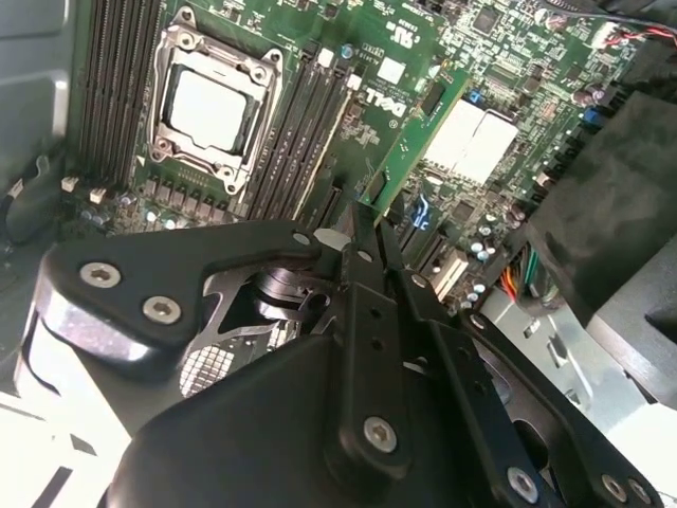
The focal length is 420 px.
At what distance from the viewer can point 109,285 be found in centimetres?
7.3

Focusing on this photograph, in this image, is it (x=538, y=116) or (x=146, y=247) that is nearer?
(x=146, y=247)

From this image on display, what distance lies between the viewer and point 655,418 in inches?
6.93

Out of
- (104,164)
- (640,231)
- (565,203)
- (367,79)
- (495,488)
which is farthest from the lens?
(104,164)

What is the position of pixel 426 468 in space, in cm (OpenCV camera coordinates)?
(1.5, 3.7, 7.1)

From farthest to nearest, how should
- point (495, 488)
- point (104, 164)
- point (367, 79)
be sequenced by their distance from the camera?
1. point (104, 164)
2. point (367, 79)
3. point (495, 488)

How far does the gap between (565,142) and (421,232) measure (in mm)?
108

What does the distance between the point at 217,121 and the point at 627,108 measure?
23.7 cm

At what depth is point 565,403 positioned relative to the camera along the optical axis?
0.333 ft

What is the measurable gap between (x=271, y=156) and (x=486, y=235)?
0.161 metres

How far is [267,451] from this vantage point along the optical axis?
62 mm

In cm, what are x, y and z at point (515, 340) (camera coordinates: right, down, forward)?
(11.7, 5.9, 27.4)

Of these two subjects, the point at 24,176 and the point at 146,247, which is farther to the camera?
the point at 24,176

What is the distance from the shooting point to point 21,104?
24.4 centimetres

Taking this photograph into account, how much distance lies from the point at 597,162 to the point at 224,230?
0.210 m

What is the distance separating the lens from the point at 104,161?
29.8 cm

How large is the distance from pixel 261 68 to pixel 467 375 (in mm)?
225

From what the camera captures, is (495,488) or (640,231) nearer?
(495,488)

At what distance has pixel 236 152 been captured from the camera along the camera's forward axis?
0.282 meters

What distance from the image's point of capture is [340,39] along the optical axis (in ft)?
0.804

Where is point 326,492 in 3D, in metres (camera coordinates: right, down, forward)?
(-0.002, 0.035, 0.061)

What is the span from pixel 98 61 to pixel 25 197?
0.338ft

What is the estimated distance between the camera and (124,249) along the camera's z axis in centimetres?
8.3
